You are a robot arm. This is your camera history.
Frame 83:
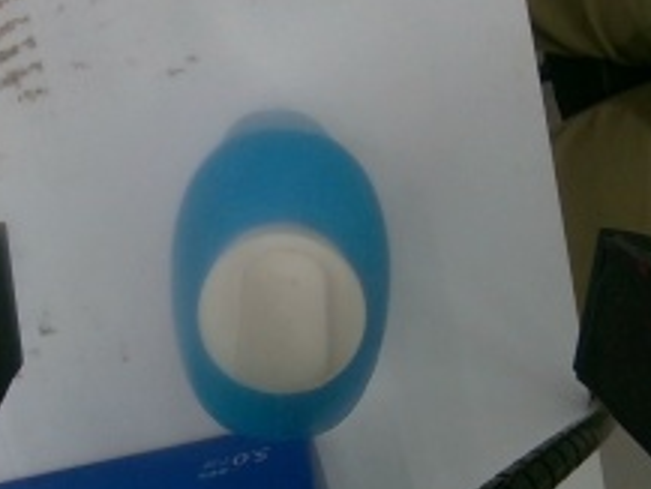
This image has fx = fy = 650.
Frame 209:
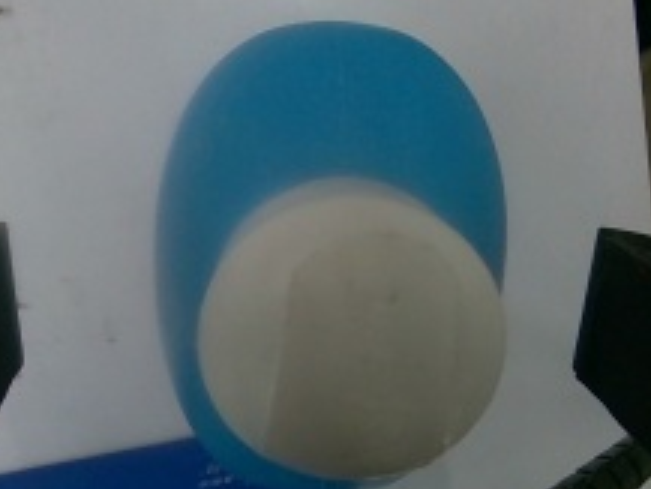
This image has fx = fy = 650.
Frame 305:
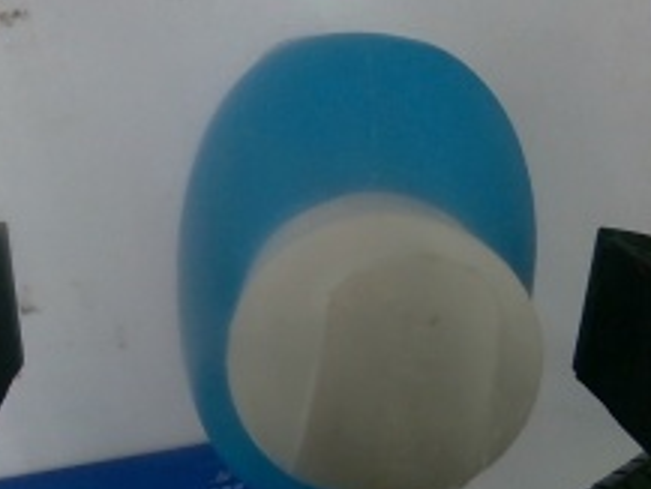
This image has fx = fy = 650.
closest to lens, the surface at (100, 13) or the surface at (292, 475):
the surface at (292, 475)
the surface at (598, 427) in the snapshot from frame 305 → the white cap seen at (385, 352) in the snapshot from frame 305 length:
255 mm
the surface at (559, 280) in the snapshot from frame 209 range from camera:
271 mm
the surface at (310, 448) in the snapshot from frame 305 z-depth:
67 mm
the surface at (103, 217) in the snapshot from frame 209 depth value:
249 mm
